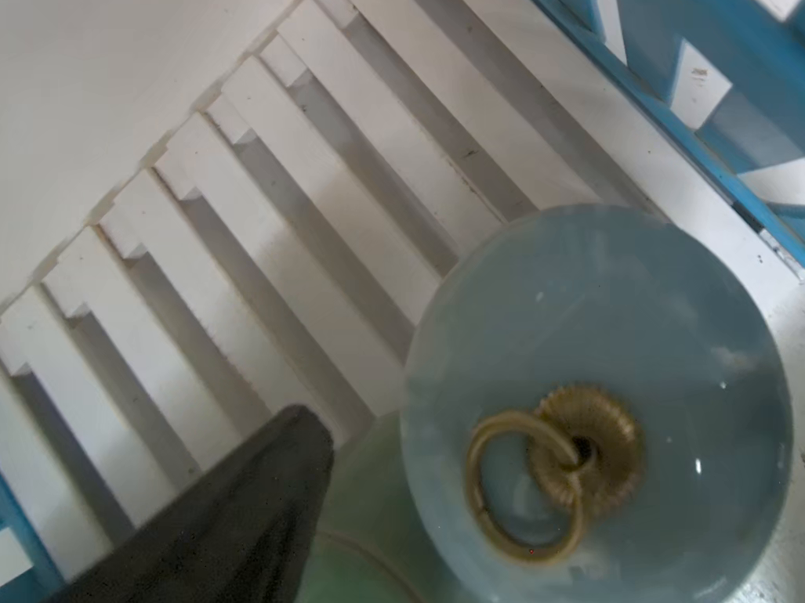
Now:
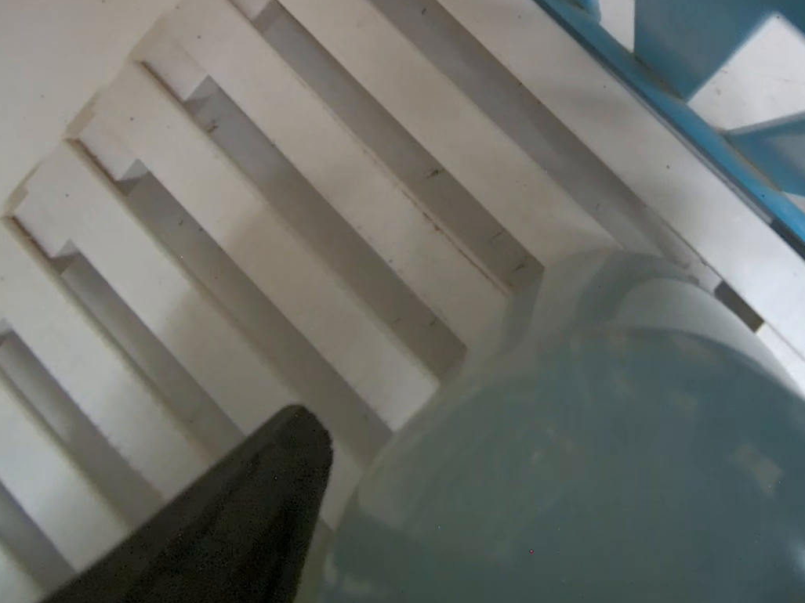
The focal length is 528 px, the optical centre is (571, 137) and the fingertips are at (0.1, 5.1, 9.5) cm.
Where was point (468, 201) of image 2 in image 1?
[499, 174]
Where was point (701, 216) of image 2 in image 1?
[672, 189]
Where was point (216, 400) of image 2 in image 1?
[298, 316]
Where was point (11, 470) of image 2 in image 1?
[139, 361]
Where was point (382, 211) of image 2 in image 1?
[432, 175]
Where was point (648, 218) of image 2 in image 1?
[631, 190]
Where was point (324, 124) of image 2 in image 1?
[393, 110]
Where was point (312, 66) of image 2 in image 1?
[385, 66]
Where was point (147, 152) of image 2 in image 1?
[258, 123]
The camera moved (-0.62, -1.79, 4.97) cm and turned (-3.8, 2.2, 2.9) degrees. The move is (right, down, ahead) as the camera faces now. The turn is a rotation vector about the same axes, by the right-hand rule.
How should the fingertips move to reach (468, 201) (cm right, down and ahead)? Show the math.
Same point in image 1: (499, 174)
Lens distortion: small
Without the rotation = (499, 174) rotated by (3.8, -2.2, -2.9) degrees = (480, 143)
Shift in y = 143 − 201 = -58 px
Pixels from centre = 143 − 137 = 6 px
Depth = (focal length × move down − pixels from centre × move ahead) / shift = (528 × (-1.79) − 6 × 4.97) / (-58) = (-945.12 − 29.82) / (-58) = -974.94 / (-58) = 16.8 cm
Right of the camera = (x − centre x) × depth / focal length = (468 − 571) × 16.8 / 528 = -3.3 cm
Down from the camera = (y − centre y) × depth / focal length = (201 − 137) × 16.8 / 528 = 2.0 cm
From the fingertips = (right, down, depth) − fingertips = (-3.3, 2.0, 16.8) − (0.1, 5.1, 9.5) = (-3.4, -3.1, 7.3) cm
If I closed now, would that point be between the fingertips? no
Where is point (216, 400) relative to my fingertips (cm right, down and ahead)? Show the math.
Same point in image 1: (298, 316)
Lens distortion: small
Without the rotation = (298, 316) rotated by (3.8, -2.2, -2.9) degrees = (286, 295)
Shift in y = 295 − 400 = -105 px
Pixels from centre = 295 − 137 = 158 px
Depth = (focal length × move down − pixels from centre × move ahead) / shift = (528 × (-1.79) − 158 × 4.97) / (-105) = (-945.12 − 785.26) / (-105) = -1730.38 / (-105) = 16.5 cm
Right of the camera ≈ -11.2 cm
Down from the camera ≈ 7.7 cm
From the fingertips = (right, down, depth) − fingertips = (-11.2, 7.7, 16.5) − (0.1, 5.1, 9.5) = (-11.3, 2.6, 7.0) cm
If I closed now, would that point be between the fingertips? no
